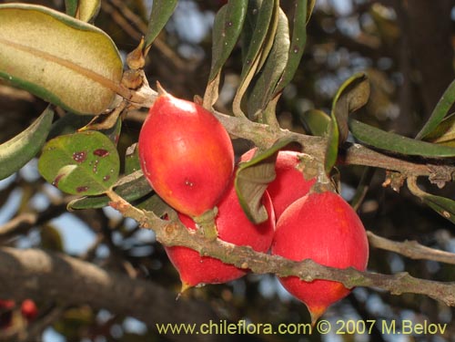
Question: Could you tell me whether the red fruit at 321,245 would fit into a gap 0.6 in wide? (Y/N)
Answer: N

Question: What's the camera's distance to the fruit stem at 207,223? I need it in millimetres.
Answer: 264 mm

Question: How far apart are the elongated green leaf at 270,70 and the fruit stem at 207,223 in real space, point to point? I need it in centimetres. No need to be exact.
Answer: 6 cm

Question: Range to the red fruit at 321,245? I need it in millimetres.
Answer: 278 mm

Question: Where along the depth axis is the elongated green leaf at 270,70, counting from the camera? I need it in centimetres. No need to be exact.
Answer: 31 cm

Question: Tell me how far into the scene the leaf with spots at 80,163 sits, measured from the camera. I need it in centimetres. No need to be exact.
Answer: 28 cm

